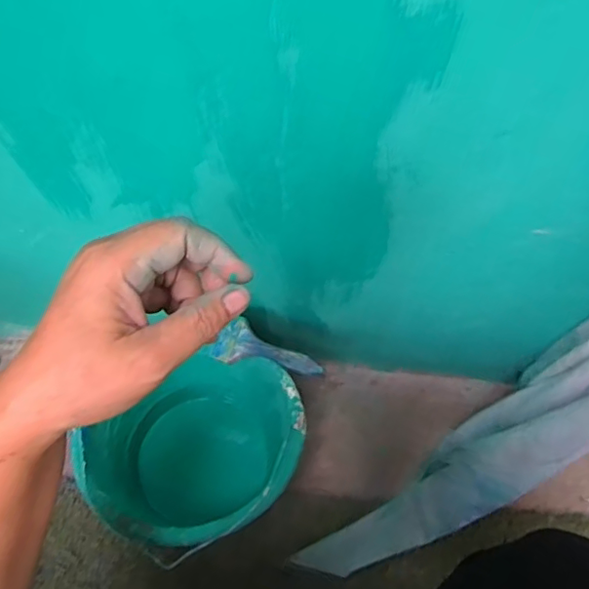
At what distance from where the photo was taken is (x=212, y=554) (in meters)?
0.726

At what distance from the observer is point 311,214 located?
0.564m

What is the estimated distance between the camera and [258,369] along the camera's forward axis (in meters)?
0.738

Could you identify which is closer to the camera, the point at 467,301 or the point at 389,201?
the point at 389,201

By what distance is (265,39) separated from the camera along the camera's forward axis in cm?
40.8

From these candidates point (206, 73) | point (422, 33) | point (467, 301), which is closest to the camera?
point (422, 33)

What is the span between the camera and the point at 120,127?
19.68 inches

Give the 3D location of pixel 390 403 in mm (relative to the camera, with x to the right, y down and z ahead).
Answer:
(134, 151, 812)

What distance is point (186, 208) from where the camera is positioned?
1.877 feet

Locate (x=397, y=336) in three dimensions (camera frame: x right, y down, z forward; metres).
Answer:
(0.135, 0.056, 0.767)

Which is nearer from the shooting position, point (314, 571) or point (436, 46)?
point (436, 46)

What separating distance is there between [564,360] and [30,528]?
21.09 inches

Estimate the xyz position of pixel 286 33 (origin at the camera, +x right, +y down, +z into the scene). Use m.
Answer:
(-0.006, -0.180, 0.403)

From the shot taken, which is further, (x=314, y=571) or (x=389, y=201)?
(x=314, y=571)

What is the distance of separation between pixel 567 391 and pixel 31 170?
0.567m

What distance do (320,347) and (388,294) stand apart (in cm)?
17.2

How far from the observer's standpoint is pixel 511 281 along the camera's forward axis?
2.033 feet

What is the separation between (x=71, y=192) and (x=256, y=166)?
0.195 metres

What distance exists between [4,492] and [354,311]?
19.21 inches

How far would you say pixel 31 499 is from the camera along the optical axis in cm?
30.4

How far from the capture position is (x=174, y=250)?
0.908ft

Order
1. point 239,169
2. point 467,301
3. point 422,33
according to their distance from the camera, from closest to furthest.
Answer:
1. point 422,33
2. point 239,169
3. point 467,301

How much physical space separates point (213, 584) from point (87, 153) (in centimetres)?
52.8
